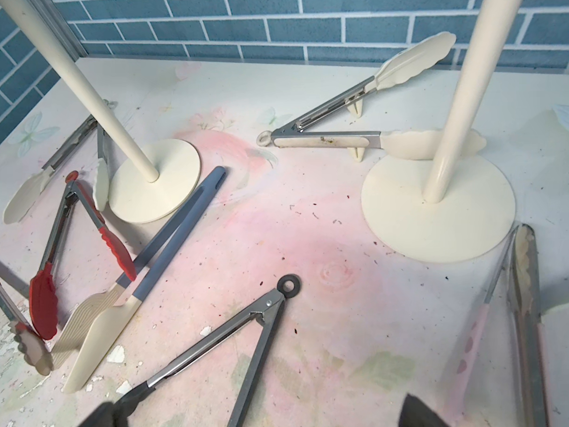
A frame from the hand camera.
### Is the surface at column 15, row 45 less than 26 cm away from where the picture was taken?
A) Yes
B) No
B

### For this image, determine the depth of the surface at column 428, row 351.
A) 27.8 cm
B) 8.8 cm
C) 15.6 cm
A

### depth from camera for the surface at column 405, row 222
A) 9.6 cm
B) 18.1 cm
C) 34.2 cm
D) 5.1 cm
C

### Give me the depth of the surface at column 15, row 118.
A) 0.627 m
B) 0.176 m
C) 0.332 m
A

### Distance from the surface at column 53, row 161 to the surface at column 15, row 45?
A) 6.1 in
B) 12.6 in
B

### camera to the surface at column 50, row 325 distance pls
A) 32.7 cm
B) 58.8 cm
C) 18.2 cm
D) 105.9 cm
A

